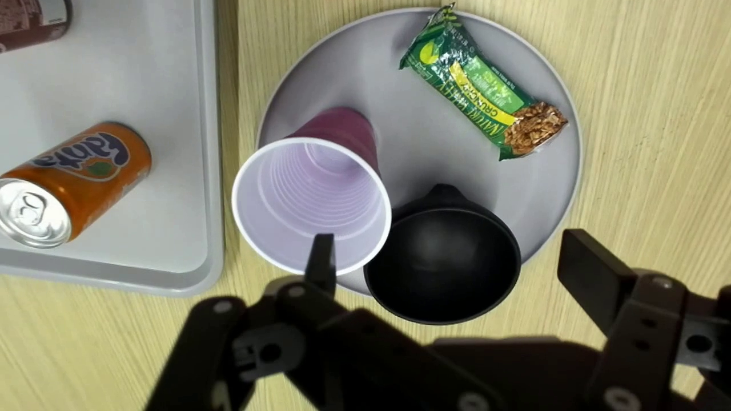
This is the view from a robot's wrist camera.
* **the point at 626,60 or the single tray located at 165,222 in front:** the point at 626,60
* **farther object (the point at 367,232 | the point at 157,47):** the point at 157,47
* **the single grey plate located at 542,188 range from camera:** 0.354 metres
* **the point at 476,97 distance to camera:** 0.296 metres
* **farther item, the point at 92,101 vs the point at 374,331:** the point at 92,101
* **camera range to the point at 331,170:** 0.351 metres
